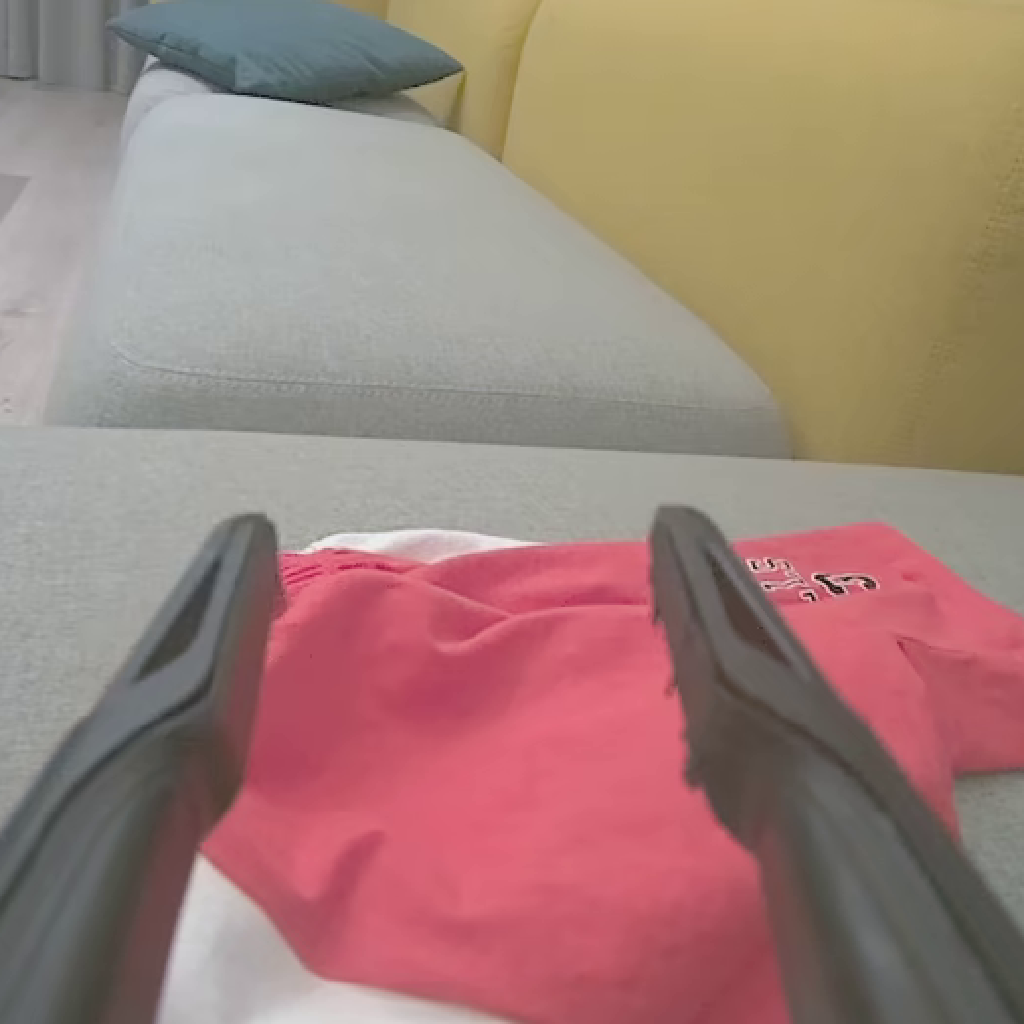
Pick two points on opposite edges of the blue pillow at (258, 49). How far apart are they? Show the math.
Physical span: about 53.5 cm
Edges: (139, 49), (435, 49)
Span in pixels = 435 - 139 = 296 px
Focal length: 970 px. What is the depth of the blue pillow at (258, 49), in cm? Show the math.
Depth = focal length * physical span / span in pixels = 970 * 53.5 / 296 = 175.3 cm
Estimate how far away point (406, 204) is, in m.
0.991
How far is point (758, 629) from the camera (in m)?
0.087
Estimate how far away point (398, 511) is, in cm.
42.1
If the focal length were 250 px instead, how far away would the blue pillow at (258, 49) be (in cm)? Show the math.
Depth = focal length * physical span / span in pixels = 250 * 53.5 / 296 = 45.2 cm
